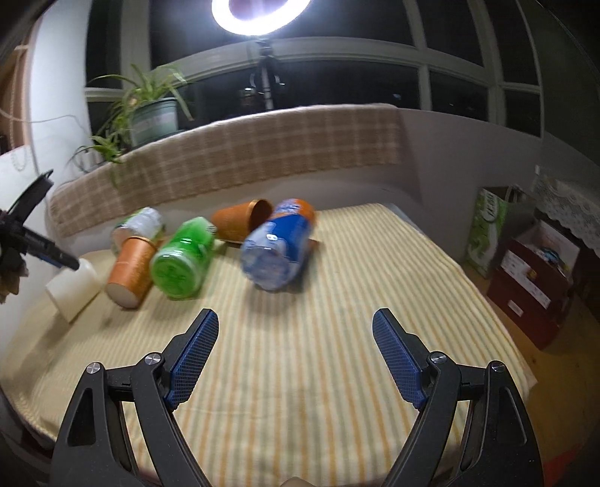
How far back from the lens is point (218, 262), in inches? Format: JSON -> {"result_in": 12.6}
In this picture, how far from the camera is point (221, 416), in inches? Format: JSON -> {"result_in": 5.3}
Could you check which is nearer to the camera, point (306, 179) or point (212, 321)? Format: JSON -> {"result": "point (212, 321)"}
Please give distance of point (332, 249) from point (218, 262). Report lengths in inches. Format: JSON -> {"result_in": 6.5}
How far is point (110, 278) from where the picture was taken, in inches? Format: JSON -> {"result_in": 8.6}
